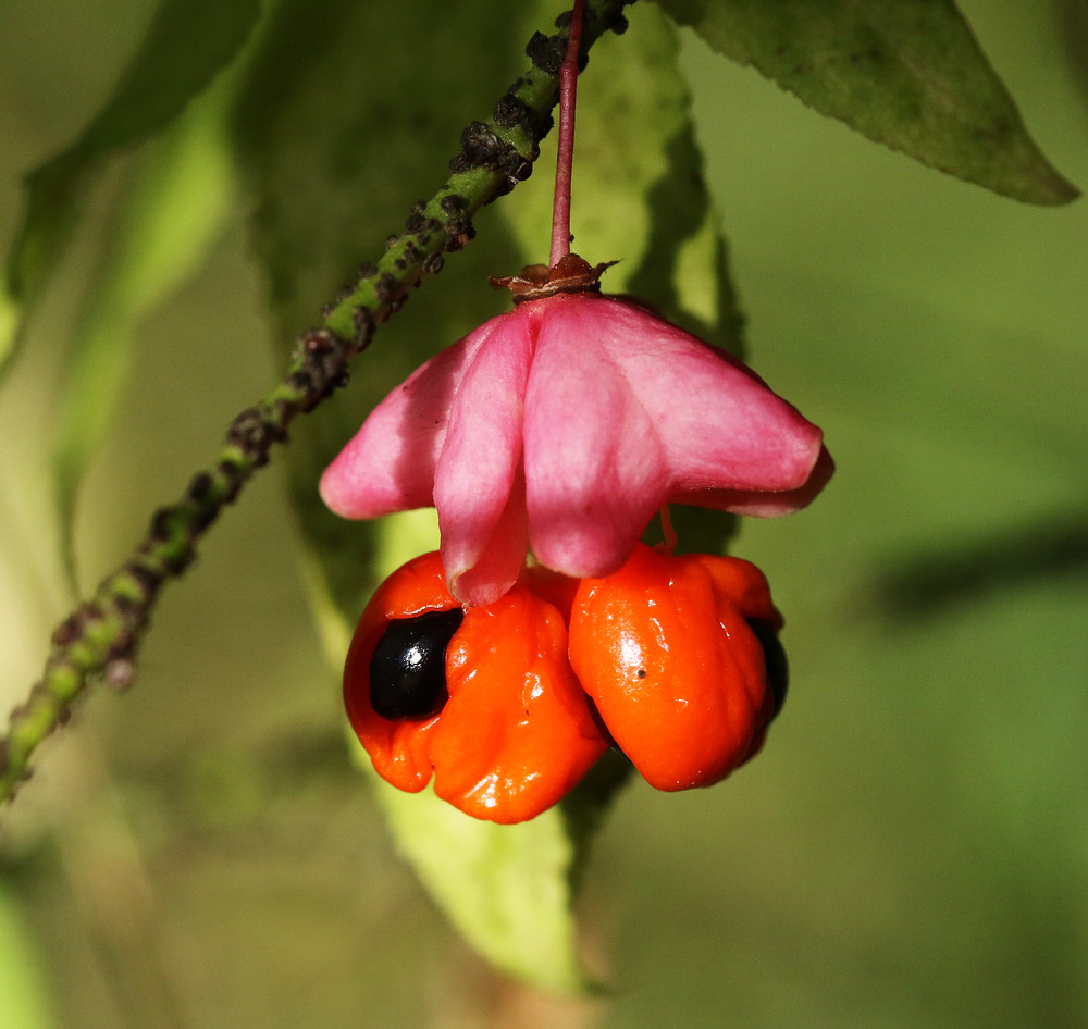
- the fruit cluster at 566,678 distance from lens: 4.8 centimeters.
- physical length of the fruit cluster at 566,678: 1.2 centimeters.
